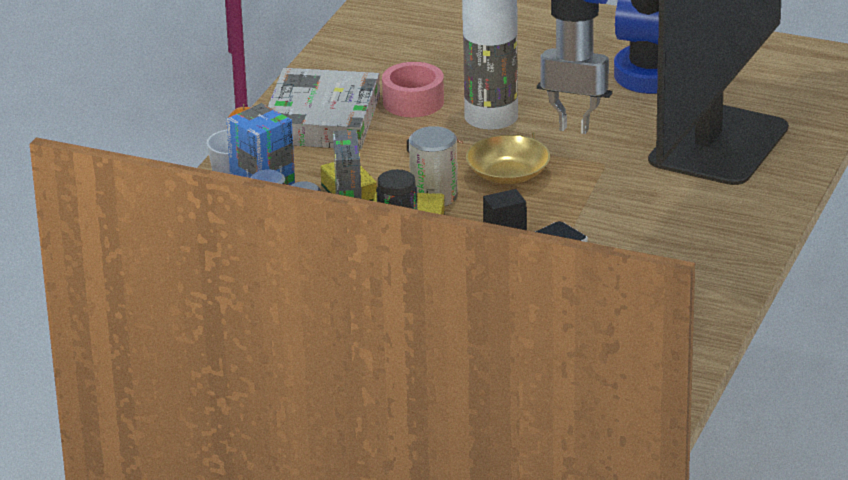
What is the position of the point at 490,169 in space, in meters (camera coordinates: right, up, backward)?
(0.106, 0.112, -4.849)

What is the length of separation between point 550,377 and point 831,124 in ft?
3.181

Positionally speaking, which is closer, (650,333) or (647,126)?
(650,333)

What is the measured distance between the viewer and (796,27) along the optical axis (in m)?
7.044

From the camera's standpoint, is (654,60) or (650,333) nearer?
(650,333)

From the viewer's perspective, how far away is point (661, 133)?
4634 millimetres

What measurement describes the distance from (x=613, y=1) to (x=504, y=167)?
2384 millimetres

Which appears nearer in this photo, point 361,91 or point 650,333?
point 650,333

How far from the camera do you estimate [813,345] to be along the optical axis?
5.942 metres

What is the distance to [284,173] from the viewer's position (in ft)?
15.303

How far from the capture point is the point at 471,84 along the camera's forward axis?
493.7 centimetres

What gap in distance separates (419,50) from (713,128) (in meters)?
0.585

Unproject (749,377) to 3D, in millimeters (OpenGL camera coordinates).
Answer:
(624, -264, -5855)

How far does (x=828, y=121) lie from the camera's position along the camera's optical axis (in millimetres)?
4961

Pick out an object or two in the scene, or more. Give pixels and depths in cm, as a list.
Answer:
- bowl [507, 158]: 487.4 cm

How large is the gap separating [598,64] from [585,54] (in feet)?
0.081

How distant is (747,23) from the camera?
4.884 m

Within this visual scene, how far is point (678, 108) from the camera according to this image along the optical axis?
15.344ft
